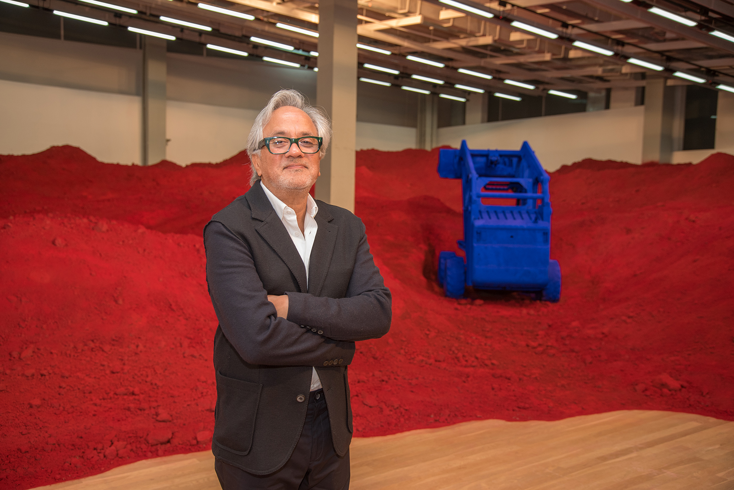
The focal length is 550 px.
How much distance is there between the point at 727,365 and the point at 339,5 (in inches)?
272

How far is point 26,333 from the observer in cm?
487

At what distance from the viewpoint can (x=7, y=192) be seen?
11.1 metres

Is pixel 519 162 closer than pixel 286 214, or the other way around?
pixel 286 214

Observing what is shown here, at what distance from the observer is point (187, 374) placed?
191 inches

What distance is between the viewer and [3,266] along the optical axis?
5383 millimetres

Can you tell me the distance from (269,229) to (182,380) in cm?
343

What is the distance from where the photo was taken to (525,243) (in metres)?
7.88

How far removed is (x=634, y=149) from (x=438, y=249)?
10.0 metres

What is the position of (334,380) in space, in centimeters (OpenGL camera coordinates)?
(-11, -46, -186)

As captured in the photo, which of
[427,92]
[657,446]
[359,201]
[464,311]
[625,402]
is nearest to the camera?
[657,446]

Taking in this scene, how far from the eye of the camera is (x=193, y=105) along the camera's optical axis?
54.4ft

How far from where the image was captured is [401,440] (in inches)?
156

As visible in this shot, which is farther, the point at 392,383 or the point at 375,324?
the point at 392,383

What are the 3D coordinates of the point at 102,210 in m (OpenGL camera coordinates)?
(-4.89, 0.65, -10.21)

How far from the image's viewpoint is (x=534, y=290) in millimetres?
8281

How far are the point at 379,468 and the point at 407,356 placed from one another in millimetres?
2636

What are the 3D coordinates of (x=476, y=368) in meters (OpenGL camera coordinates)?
(1.17, -1.32, -5.88)

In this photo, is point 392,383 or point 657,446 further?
point 392,383

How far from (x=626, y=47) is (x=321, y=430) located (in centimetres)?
1380

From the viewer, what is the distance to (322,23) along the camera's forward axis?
8594 mm

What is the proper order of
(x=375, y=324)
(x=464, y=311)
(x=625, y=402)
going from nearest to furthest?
1. (x=375, y=324)
2. (x=625, y=402)
3. (x=464, y=311)

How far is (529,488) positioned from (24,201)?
413 inches
